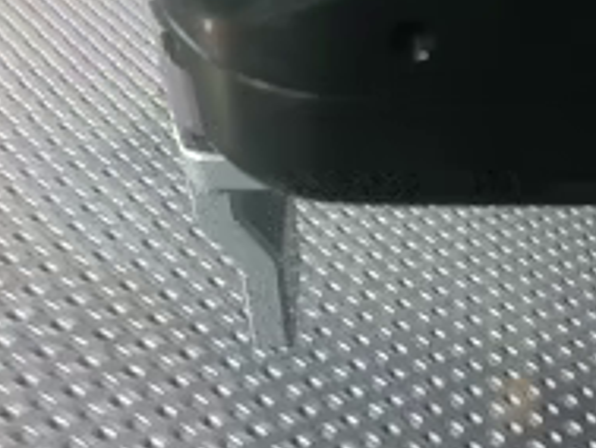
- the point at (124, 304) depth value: 482 mm
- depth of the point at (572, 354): 508 mm
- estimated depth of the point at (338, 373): 468 mm
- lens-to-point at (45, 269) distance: 495 mm
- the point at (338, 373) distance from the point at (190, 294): 88 mm
